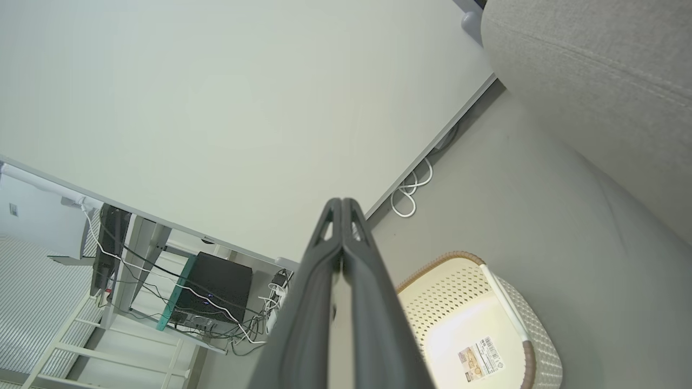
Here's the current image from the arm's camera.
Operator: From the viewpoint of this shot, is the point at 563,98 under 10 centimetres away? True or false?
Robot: False
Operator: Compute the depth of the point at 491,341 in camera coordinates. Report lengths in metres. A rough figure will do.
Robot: 0.47 metres
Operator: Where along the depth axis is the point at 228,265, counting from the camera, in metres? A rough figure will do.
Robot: 2.13 metres
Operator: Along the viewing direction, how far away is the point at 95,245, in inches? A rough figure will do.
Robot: 46 inches
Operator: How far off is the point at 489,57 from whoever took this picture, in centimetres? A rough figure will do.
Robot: 40 centimetres
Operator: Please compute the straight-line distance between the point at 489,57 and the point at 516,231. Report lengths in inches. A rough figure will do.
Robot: 14 inches
